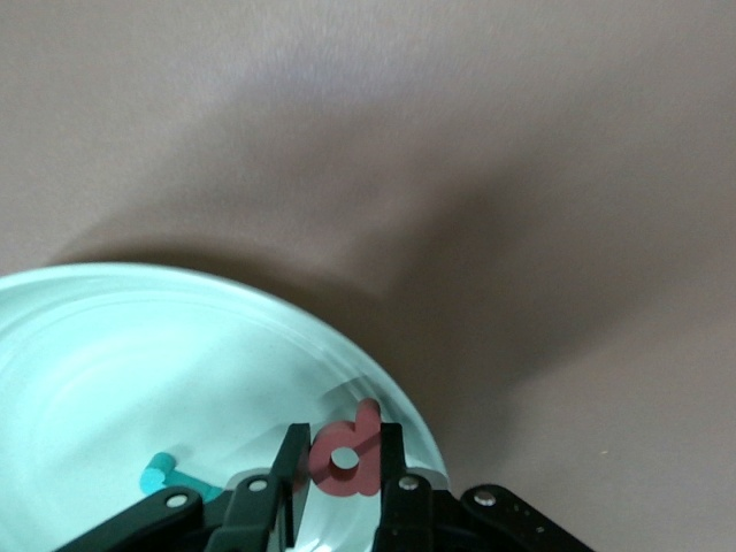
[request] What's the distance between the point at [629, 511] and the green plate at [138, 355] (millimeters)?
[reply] They're about 203 mm apart.
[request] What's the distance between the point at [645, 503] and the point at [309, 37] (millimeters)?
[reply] They're about 216 mm apart.
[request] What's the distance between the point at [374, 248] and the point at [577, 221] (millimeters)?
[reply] They're about 66 mm apart.
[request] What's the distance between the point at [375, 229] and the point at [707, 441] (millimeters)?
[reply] They're about 156 mm apart.
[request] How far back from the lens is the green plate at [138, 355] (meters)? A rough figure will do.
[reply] Estimated at 0.15 m.
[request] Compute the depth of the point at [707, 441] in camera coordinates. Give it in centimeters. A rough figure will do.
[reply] I'd estimate 17 cm.
